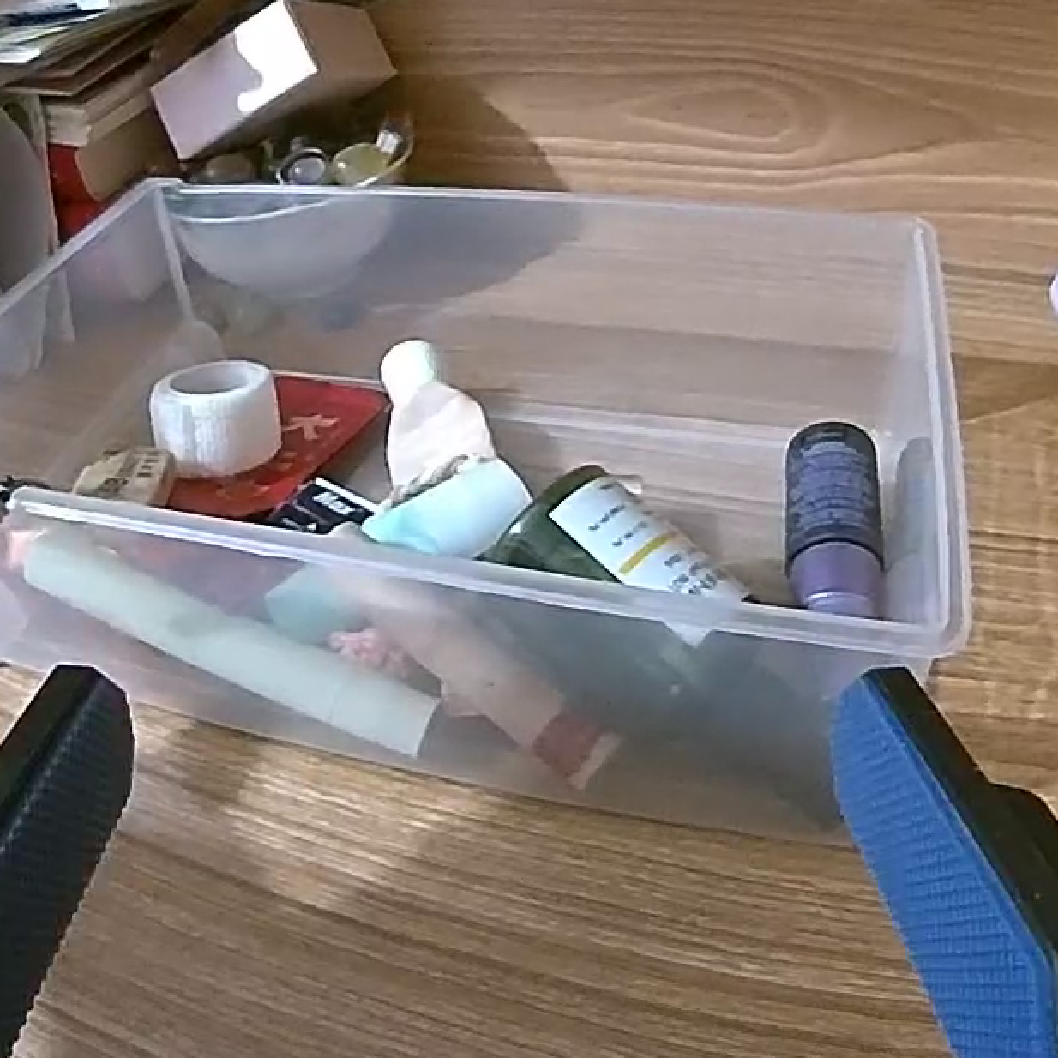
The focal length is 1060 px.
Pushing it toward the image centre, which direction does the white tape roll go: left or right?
Right.
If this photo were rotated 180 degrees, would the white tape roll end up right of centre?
Yes.
